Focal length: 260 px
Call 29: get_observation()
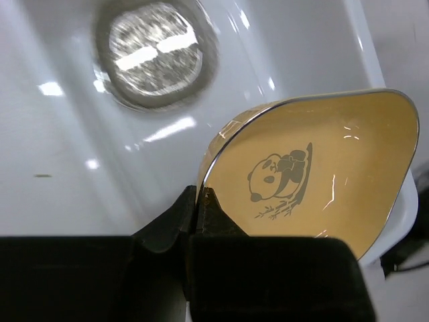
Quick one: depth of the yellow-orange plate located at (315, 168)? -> Close to 193 mm.
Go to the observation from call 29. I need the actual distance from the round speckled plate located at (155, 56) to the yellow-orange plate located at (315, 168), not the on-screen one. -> Estimated: 247 mm.
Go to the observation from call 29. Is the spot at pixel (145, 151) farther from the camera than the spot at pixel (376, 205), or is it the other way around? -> The spot at pixel (145, 151) is the more distant one.
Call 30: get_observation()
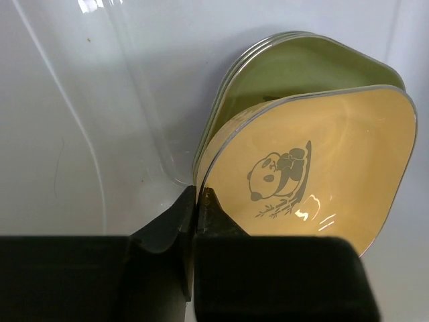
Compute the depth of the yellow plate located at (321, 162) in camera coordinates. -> Around 189 mm.
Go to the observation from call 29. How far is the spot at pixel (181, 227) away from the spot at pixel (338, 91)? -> Around 328 mm.
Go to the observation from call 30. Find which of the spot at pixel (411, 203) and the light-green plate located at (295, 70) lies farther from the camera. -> The more distant is the spot at pixel (411, 203).
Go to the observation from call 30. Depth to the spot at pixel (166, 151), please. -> Looks like 220 mm.
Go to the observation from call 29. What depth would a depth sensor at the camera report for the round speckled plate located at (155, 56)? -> The camera is 335 mm from the round speckled plate located at (155, 56).
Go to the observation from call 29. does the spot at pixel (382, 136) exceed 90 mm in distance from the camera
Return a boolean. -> true
